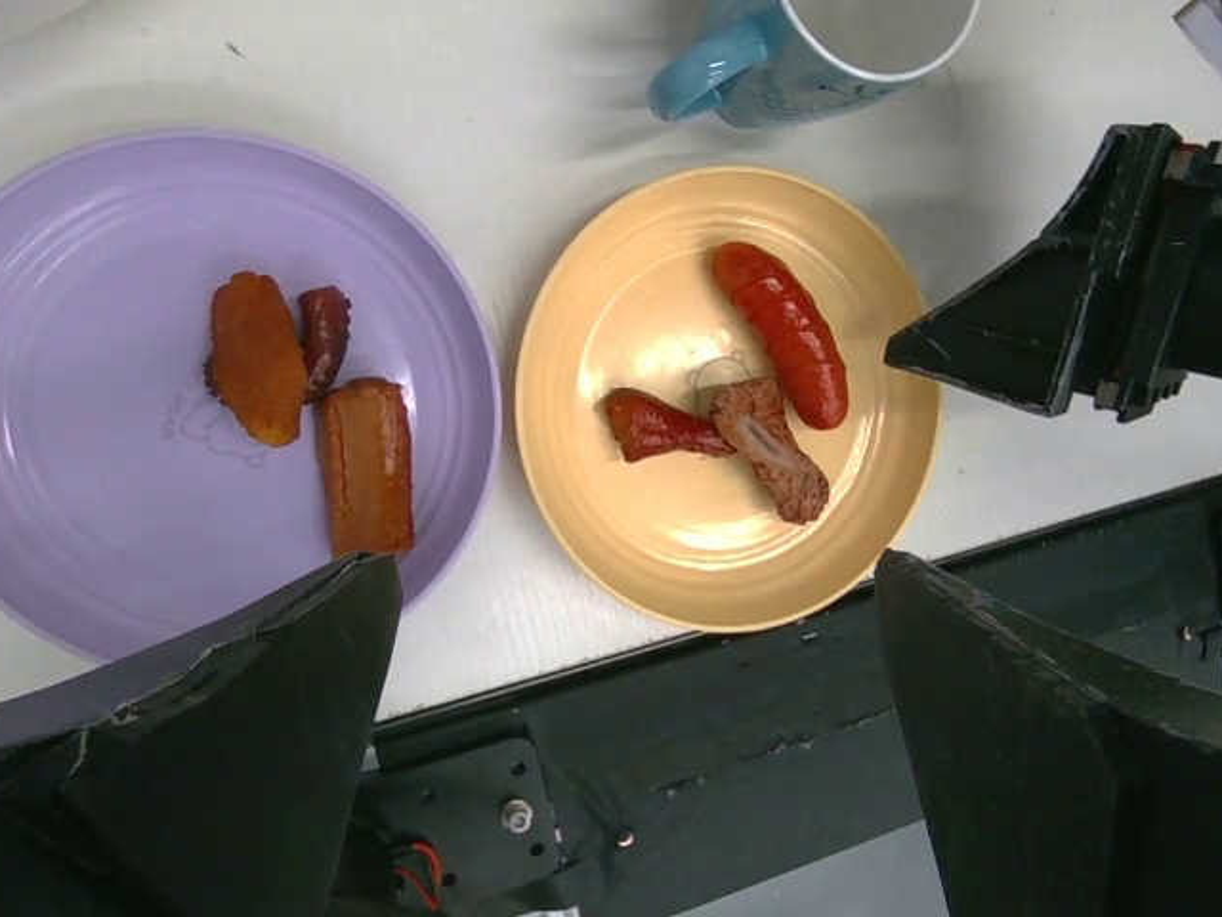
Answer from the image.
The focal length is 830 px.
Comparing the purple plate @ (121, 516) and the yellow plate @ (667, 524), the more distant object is the yellow plate.
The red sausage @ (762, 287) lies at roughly 14 inches from the camera.
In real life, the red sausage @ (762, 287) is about 4 inches long.
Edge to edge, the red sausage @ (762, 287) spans 1 inch.
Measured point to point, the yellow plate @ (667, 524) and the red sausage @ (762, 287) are 4 inches apart.
